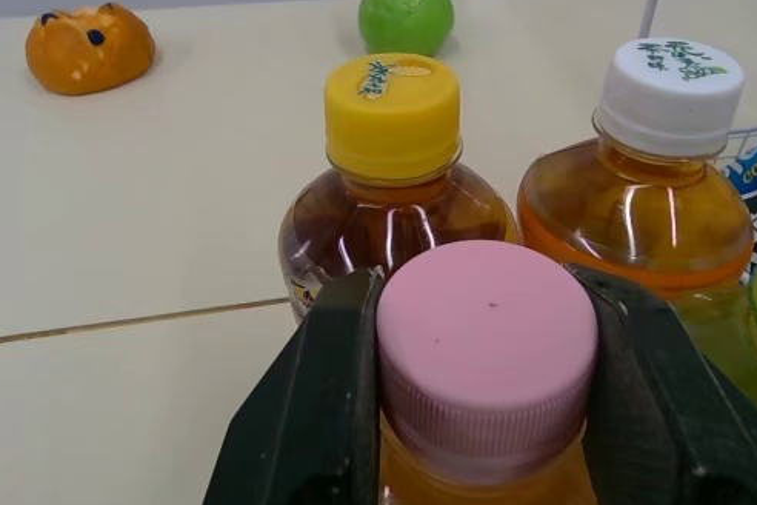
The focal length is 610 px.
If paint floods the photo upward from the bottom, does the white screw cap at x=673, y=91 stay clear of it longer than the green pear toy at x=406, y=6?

No

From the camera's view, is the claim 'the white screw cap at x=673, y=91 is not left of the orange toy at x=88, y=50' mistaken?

No

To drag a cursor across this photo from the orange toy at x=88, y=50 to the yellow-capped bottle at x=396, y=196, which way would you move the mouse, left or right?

Right

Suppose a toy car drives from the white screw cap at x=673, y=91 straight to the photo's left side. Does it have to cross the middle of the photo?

Yes

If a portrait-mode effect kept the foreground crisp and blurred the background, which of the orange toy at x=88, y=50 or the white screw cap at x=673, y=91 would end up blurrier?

The orange toy

